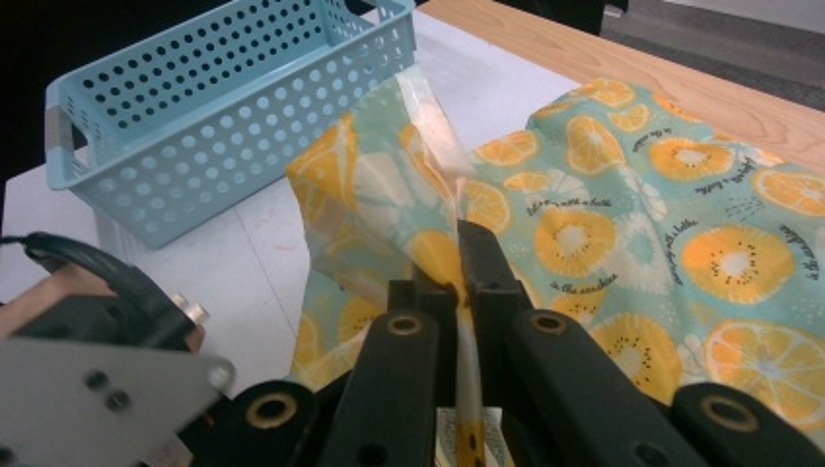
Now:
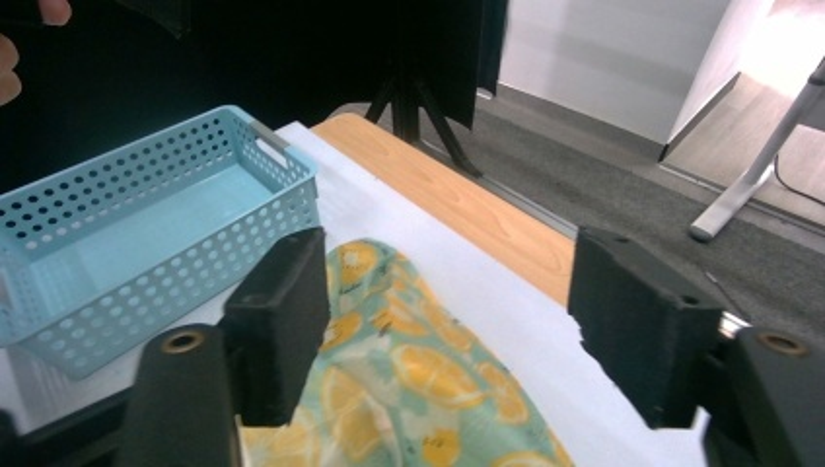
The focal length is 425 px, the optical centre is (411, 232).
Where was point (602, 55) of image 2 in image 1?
out of view
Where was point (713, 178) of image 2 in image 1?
out of view
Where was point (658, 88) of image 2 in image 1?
out of view
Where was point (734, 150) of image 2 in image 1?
out of view
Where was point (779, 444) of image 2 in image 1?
on the gripper
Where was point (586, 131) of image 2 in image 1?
[752, 41]
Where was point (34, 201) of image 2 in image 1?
[121, 73]
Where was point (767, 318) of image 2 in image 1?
out of view
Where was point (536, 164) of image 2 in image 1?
hidden
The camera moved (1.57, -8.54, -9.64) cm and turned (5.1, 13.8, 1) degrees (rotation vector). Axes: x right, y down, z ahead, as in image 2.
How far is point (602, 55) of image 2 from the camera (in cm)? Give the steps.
In image 1: out of view, so can't triangulate
Estimated depth ≈ 150.4 cm
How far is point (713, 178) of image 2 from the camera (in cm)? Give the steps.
In image 1: out of view, so can't triangulate
Estimated depth ≈ 148.6 cm
